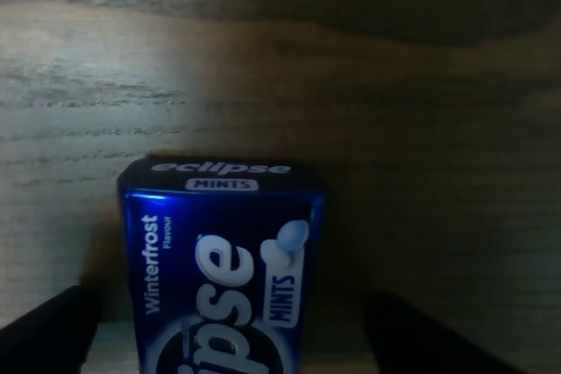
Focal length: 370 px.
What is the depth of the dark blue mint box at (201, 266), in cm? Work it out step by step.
True size: about 3.5 cm
Edges: (127, 266), (312, 266)
Apparent size = 312 - 127 = 185 px
Depth = focal length * true size / apparent size = 370 * 3.5 / 185 = 7.0 cm
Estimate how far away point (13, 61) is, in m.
0.079
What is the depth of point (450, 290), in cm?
10.0
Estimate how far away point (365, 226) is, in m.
0.094
